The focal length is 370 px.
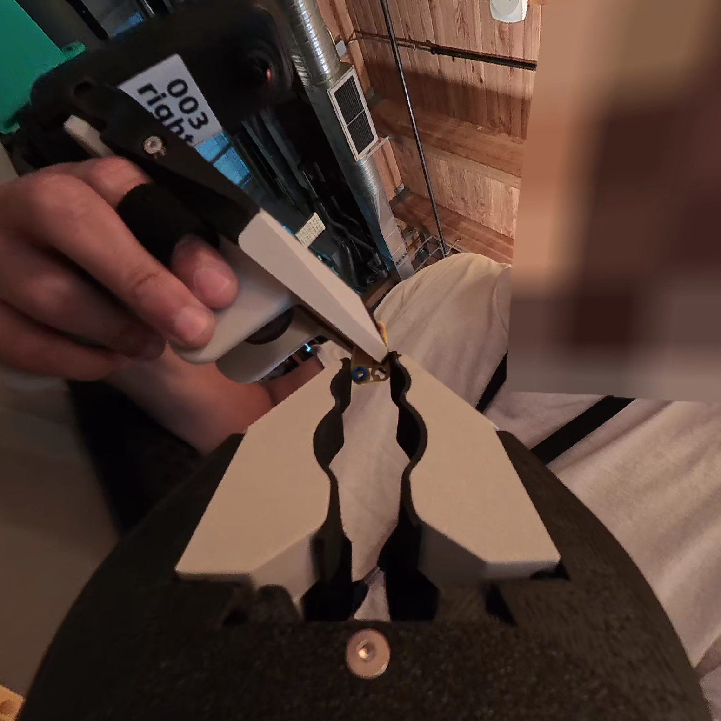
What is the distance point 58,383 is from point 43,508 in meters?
0.14

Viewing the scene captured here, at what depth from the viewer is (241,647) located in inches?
1.87

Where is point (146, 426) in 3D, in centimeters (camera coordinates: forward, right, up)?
(31.1, -17.4, -5.6)

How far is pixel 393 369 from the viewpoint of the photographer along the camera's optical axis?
12.8 centimetres

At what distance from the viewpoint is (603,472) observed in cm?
25.0

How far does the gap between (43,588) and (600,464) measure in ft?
1.07

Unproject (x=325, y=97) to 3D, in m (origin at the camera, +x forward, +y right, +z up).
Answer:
(3.642, -0.304, 2.350)

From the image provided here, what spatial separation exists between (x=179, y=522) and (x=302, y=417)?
3.8 centimetres

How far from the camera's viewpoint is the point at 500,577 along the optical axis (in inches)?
2.33

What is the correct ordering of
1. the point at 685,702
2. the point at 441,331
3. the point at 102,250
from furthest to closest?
1. the point at 441,331
2. the point at 102,250
3. the point at 685,702

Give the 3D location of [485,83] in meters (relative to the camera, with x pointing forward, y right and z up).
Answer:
(3.298, 1.055, 2.284)

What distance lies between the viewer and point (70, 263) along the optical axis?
0.14m

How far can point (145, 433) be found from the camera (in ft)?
0.99

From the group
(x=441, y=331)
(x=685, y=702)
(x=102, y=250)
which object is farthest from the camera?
(x=441, y=331)

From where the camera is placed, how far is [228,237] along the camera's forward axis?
0.13 metres

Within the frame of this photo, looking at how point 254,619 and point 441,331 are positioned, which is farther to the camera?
point 441,331

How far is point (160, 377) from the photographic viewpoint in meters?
0.30

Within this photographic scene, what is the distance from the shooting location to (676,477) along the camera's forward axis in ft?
0.77

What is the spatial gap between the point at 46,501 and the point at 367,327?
20.7 cm

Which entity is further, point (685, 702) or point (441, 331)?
point (441, 331)

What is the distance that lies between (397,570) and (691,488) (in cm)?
20.6

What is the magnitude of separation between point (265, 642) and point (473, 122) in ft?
14.53
